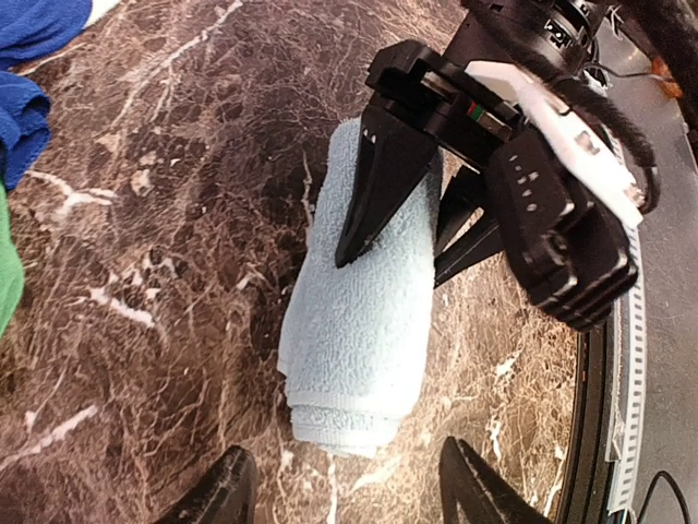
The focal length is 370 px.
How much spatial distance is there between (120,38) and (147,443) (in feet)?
0.857

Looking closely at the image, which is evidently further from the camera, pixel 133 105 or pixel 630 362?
pixel 630 362

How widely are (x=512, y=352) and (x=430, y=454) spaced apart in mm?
90

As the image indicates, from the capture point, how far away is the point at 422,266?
15.8 centimetres

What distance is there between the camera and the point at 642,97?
0.468 metres

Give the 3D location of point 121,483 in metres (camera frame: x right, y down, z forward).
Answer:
(-0.110, 0.110, 0.144)

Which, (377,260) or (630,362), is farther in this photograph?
(630,362)

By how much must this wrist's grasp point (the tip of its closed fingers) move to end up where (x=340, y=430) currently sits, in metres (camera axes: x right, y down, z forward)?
(-0.002, 0.011, 0.043)

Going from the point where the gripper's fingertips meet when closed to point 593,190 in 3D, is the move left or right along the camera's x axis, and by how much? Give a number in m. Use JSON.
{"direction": "right", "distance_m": 0.053}

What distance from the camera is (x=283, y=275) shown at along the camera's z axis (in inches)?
7.83

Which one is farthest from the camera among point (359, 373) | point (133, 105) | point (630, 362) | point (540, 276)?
point (630, 362)

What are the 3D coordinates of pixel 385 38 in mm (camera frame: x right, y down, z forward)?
(38, -189, 275)

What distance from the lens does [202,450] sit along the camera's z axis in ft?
0.532

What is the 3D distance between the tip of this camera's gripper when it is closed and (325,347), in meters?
0.058

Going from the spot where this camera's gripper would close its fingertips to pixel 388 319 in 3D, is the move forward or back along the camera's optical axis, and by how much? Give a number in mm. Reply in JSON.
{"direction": "forward", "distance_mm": 54}

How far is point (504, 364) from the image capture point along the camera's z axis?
22.9cm

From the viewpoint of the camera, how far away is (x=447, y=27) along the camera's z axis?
309 millimetres

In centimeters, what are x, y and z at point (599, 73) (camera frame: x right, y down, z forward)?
(38.4, -28.0, 41.2)

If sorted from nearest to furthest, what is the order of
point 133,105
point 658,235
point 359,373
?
point 359,373 < point 133,105 < point 658,235

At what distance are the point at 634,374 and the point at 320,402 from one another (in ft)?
1.066

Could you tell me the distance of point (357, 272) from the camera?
0.506ft

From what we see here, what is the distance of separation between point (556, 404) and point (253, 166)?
27.0cm

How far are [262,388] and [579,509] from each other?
28.2 cm

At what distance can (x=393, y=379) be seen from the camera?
139 mm

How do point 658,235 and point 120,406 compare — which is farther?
point 658,235

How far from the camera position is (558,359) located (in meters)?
0.246

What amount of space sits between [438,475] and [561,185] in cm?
7.2
